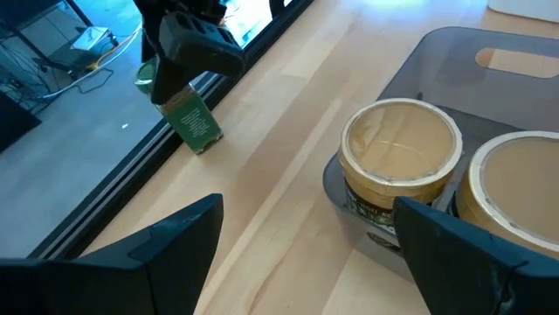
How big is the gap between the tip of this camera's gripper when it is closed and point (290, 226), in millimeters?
149

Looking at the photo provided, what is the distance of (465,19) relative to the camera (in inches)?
14.45

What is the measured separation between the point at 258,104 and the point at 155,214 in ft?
0.58

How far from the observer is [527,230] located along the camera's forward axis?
0.11m

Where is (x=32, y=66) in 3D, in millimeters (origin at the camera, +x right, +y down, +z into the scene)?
(-1874, -710, 2103)

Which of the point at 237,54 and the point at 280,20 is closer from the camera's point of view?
the point at 237,54

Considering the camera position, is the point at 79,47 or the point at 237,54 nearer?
the point at 237,54

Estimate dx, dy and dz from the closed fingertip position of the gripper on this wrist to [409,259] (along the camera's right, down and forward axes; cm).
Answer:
(3.2, 1.4, -1.7)

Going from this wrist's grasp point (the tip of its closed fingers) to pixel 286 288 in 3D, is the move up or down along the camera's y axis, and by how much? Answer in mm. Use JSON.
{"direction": "down", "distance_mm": 82}

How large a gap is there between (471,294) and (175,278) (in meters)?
0.07

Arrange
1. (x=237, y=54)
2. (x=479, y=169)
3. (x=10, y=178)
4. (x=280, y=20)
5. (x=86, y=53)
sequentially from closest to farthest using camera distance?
(x=479, y=169) < (x=237, y=54) < (x=280, y=20) < (x=10, y=178) < (x=86, y=53)

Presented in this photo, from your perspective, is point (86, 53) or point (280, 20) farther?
point (86, 53)

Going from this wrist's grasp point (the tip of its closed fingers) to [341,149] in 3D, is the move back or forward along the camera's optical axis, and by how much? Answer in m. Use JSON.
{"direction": "forward", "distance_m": 0.041}

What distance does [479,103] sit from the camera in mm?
262

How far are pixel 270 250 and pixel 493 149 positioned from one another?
0.585ft

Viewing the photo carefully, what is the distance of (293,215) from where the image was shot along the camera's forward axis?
25.8cm

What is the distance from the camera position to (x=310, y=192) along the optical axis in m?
0.27

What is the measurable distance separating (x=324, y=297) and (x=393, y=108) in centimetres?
14.6

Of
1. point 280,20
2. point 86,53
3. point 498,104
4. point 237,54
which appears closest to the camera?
point 237,54

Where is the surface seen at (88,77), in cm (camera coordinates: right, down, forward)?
(-148.2, -63.7, 214.4)

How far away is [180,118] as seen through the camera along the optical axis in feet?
0.92

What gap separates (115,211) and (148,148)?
78 mm

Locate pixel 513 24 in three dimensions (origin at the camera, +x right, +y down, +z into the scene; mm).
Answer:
(280, -164, 339)

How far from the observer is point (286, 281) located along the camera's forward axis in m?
0.23

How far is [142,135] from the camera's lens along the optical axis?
1583 millimetres

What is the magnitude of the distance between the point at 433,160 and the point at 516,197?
0.04m

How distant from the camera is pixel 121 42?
2391 mm
